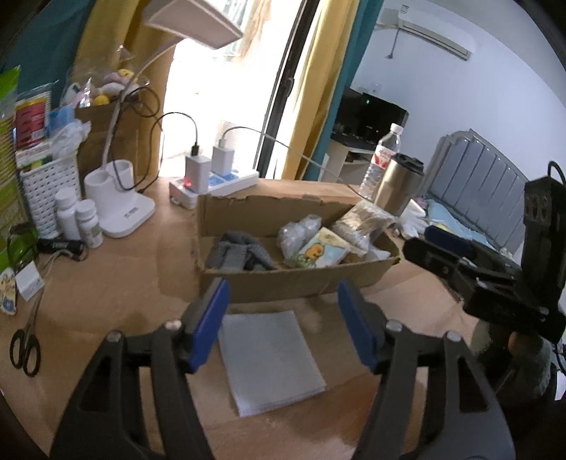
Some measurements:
The depth of the point at x=177, y=242 is 278 mm.
Looking at the point at x=209, y=73 and the point at x=373, y=121, what sits nearer the lens is the point at x=209, y=73.
Seen from the camera, the point at x=208, y=245 lies at a depth of 283 mm.
Relative to the camera, the point at x=321, y=257 sits at a depth of 268 mm.
The camera is separated from the point at x=174, y=145 by 1817 mm.
The distance from the camera to the point at x=194, y=183 is 331 mm.
